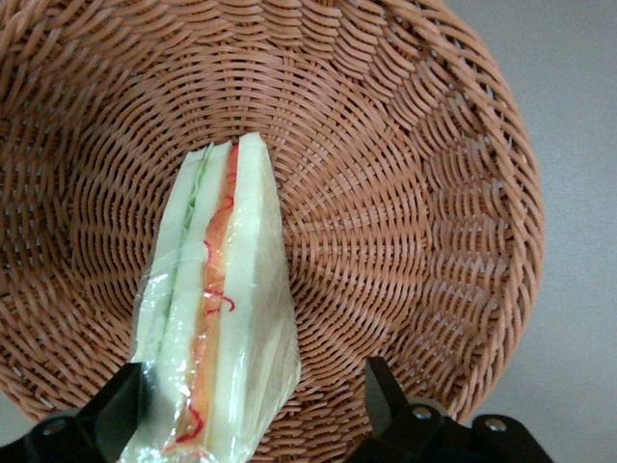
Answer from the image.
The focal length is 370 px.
The distance from the camera to the point at (292,396) is 0.245 metres.
Looking through the camera, the sandwich at (217,309) is about 0.142 metres away.
The Euclidean distance from the point at (256,136) to the sandwich at (217,309) measures 0.091 metres.
